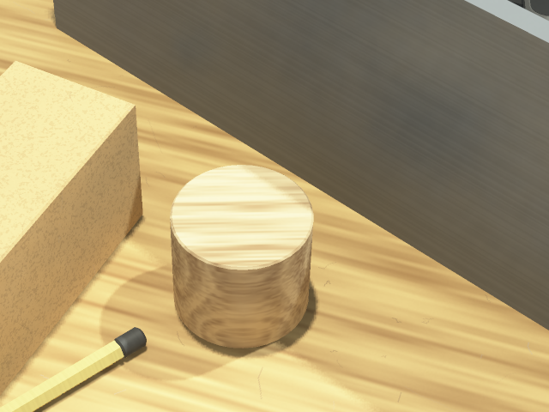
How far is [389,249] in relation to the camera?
0.514 metres

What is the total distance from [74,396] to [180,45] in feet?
0.504

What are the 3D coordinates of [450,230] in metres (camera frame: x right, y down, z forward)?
(0.064, 0.009, 0.494)

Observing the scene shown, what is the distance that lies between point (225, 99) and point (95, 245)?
3.48 inches

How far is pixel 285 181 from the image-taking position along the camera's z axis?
1.562ft

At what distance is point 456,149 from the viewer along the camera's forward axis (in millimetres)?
467

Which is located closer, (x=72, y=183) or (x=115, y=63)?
(x=72, y=183)

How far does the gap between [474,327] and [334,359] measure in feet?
0.175

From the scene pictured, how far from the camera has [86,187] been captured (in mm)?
468

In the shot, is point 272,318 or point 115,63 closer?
point 272,318

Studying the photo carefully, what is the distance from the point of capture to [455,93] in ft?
1.483

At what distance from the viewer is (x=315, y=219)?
524mm

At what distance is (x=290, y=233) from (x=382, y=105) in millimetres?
59

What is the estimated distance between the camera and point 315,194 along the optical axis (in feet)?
1.748

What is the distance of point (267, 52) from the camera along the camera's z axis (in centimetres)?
50.8

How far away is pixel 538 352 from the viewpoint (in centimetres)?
48.2

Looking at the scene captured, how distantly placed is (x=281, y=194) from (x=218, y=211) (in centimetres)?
2.3

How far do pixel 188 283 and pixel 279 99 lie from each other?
3.59 inches

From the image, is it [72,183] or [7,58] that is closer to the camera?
[72,183]

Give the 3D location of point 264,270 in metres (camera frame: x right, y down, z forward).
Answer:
(-0.003, 0.021, 0.451)

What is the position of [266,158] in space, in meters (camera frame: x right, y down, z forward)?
(-0.003, -0.019, 0.546)
